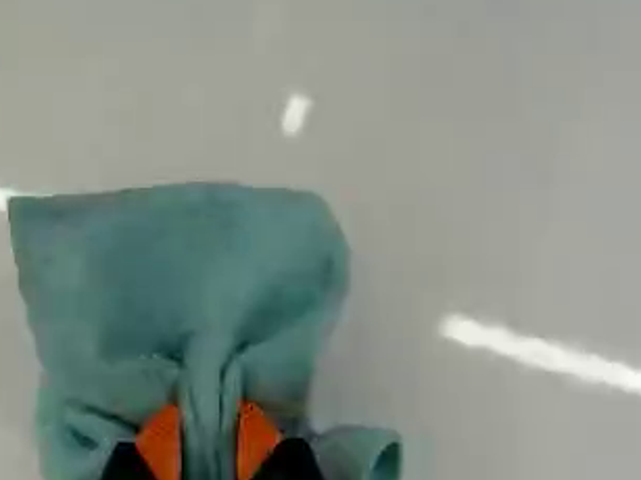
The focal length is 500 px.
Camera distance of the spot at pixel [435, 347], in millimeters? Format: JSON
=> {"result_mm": 242}
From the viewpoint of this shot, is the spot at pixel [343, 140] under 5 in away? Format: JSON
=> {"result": false}
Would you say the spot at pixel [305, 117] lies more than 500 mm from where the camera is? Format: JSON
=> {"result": false}
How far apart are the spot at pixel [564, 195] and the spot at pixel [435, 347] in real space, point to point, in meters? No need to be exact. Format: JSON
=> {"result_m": 0.11}
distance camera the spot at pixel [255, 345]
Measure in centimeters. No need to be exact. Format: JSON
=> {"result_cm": 16}
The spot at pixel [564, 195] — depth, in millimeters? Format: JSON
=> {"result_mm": 299}
